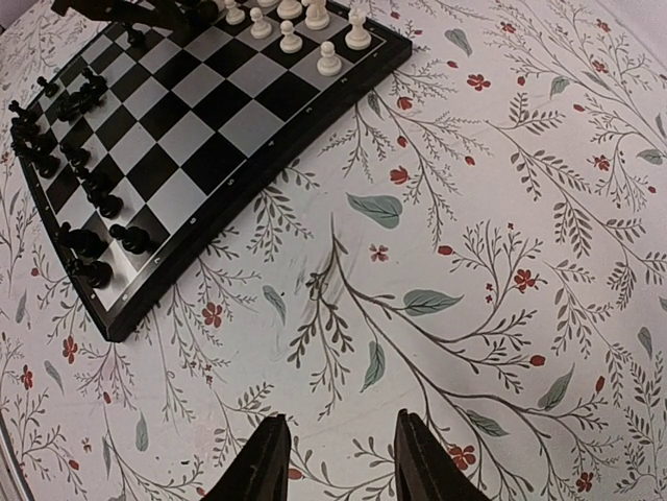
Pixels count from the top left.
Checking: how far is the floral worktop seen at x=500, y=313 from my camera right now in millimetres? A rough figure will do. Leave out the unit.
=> 182
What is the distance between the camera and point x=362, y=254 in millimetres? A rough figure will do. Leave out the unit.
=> 198
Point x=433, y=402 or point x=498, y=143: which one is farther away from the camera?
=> point x=498, y=143
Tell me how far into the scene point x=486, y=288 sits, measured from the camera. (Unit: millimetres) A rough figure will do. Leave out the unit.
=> 187
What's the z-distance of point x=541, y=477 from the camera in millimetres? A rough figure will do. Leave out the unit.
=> 154
